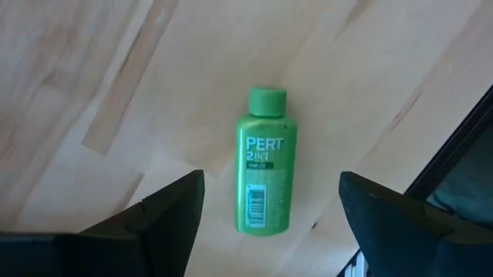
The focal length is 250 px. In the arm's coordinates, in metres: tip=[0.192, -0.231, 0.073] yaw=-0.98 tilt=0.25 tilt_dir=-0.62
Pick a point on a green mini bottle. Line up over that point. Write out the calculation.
Green mini bottle: pixel (263, 163)
Spot straight below the gripper: (249, 156)
Offset right in the picture ≈ 0.009 m
Offset up in the picture ≈ -0.005 m
Picture right, in the arm's axes = (cos(yaw), sin(yaw)) = (cos(-0.98), sin(-0.98)) = (0.557, -0.830)
Picture up, in the arm's axes = (-sin(yaw), cos(yaw)) = (0.830, 0.557)
Move = offset right * picture right + offset up * picture up = 0.009 * (0.557, -0.830) + (-0.005) * (0.830, 0.557) = (0.001, -0.010) m
Target = tip + move = (0.192, -0.231) + (0.001, -0.010) = (0.193, -0.241) m
Distance to move = sqrt(0.001^2 + (-0.010)^2) = 0.010 m
Lined up to begin with (within 0.02 m)? 0.010 < 0.02, so yes
